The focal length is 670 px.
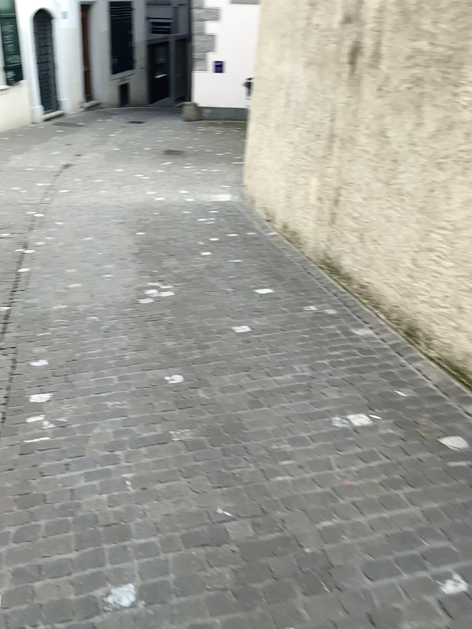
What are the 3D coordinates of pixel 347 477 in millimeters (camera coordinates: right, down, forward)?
(444, 653, 2660)

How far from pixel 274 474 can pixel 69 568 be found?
0.89 meters

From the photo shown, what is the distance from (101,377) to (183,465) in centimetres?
109

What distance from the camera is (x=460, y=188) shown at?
11.3 feet

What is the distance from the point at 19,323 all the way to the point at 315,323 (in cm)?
200

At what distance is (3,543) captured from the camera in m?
2.31

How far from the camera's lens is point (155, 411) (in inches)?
129

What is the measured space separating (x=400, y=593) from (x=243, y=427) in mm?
1226

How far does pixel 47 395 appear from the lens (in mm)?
3487

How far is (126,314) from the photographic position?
467 centimetres

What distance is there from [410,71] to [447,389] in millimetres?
1937

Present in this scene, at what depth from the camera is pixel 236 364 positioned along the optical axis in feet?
12.5

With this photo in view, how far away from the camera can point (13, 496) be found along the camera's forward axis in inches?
102

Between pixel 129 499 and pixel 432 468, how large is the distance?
1222 mm

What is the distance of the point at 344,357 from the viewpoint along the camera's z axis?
12.7ft

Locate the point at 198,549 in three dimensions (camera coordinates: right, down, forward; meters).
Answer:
(-0.13, 0.80, 2.25)

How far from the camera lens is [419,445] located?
289cm

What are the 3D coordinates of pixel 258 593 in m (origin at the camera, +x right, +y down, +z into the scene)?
(0.07, 0.86, 2.04)
